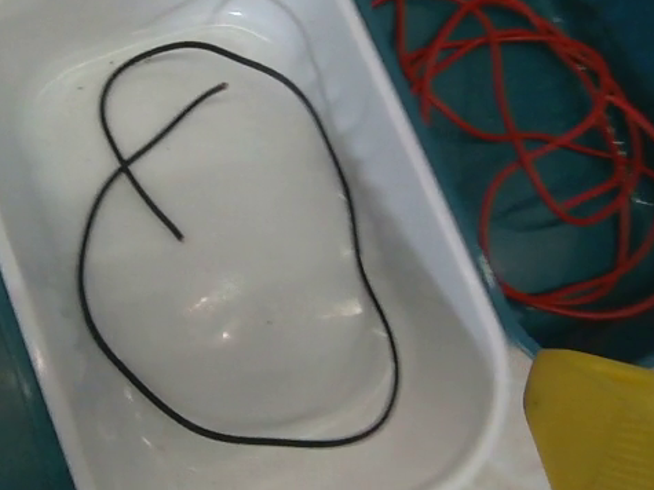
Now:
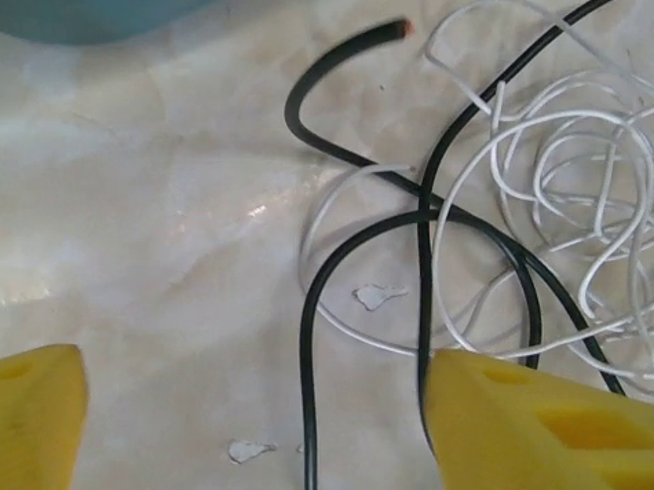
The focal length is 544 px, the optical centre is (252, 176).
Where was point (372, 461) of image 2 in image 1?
out of view
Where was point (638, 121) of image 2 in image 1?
out of view
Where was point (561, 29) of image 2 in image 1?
out of view
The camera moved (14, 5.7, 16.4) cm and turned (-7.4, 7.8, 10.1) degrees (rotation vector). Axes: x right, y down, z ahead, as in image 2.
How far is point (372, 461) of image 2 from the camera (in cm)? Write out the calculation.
In image 1: out of view, so can't triangulate
Depth by eye ≈ 14.4 cm
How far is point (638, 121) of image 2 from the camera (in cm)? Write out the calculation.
In image 1: out of view, so can't triangulate
Depth by eye ≈ 18.1 cm
